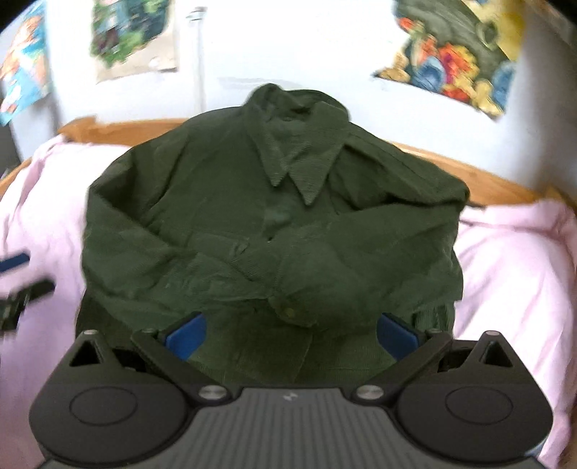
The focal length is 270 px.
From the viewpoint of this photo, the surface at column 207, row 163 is 15.5 inches away.
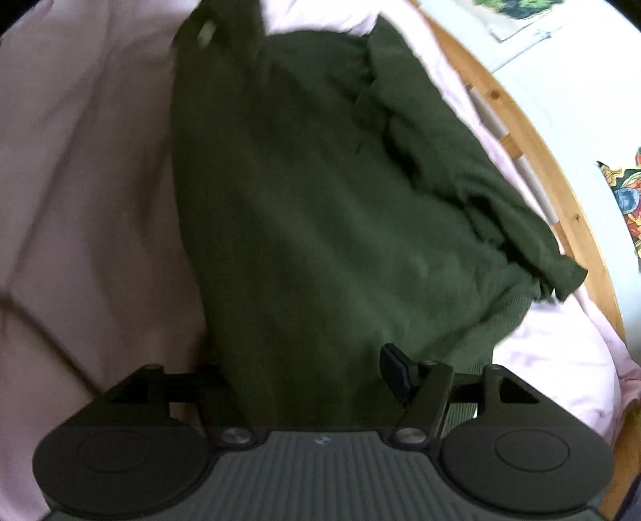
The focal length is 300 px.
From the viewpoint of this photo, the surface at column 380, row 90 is 14.0 inches away.
